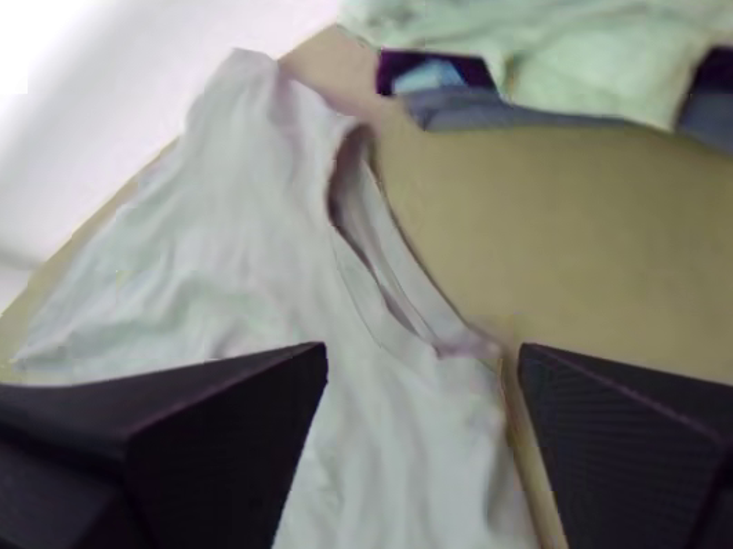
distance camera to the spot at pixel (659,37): 17.8 centimeters
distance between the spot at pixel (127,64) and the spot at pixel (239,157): 20.4 centimeters
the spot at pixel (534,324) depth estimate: 25.3 centimeters
